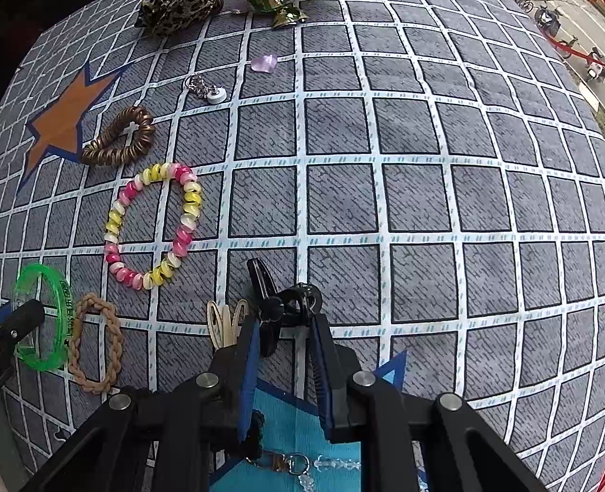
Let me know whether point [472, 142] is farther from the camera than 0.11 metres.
Yes
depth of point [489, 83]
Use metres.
0.152 metres
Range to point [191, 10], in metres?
0.146 metres
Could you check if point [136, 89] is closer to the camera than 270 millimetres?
Yes
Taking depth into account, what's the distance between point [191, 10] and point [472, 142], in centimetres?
20.8 centimetres
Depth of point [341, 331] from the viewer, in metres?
0.128 metres
